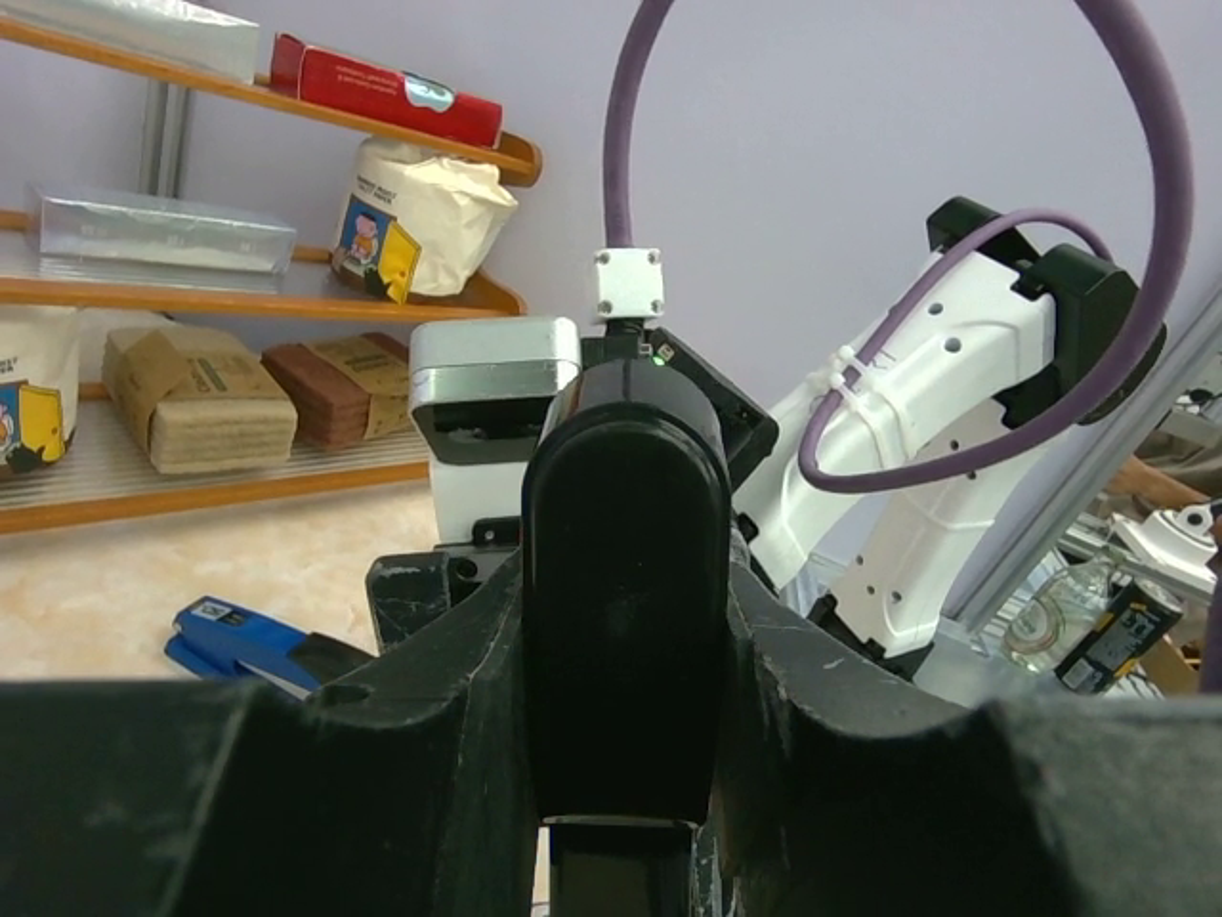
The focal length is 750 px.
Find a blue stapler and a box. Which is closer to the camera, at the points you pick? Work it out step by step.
Blue stapler: at (222, 639), depth ≈ 44.8 cm
Box: at (316, 75), depth ≈ 54.1 cm
Depths: 44.8 < 54.1
Answer: blue stapler
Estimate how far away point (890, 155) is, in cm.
65.8
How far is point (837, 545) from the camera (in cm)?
89.1
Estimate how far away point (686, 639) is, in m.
0.10
